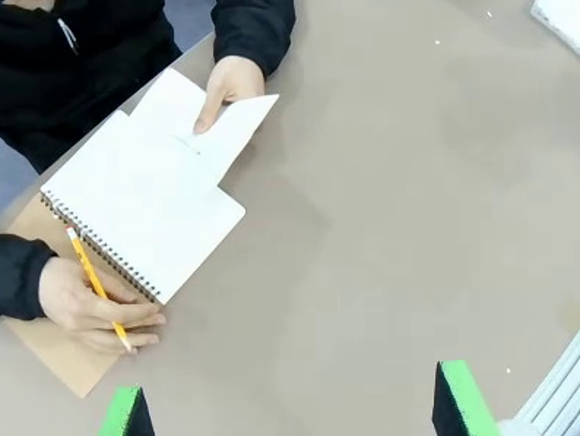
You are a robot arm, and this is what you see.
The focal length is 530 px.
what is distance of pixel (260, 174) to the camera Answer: Pixel (260, 174) is at a depth of 60.7 centimeters.
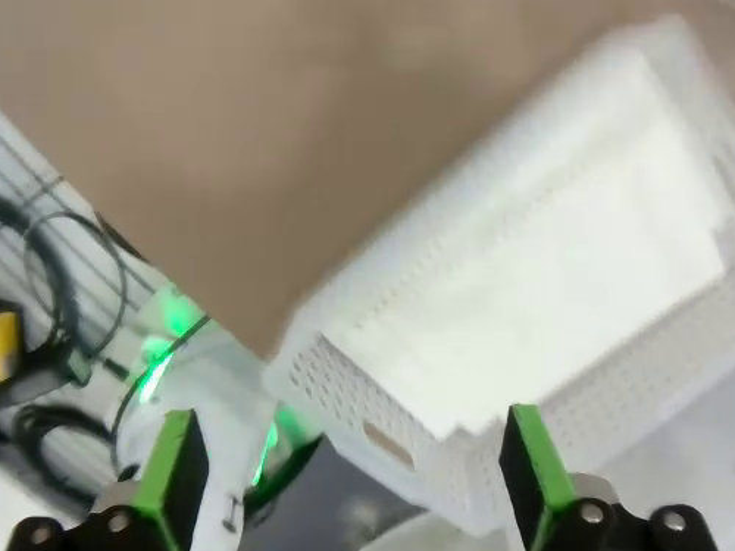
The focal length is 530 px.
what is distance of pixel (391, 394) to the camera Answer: Pixel (391, 394) is at a depth of 38.9 centimeters.
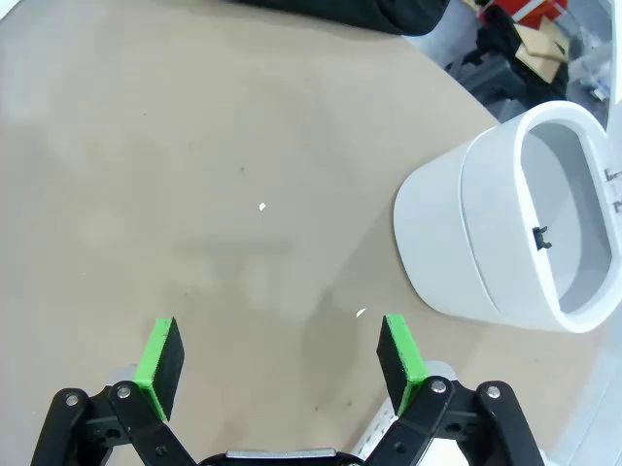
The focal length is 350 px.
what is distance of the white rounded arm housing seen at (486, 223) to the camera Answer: The white rounded arm housing seen at (486, 223) is at a depth of 17.0 centimeters.
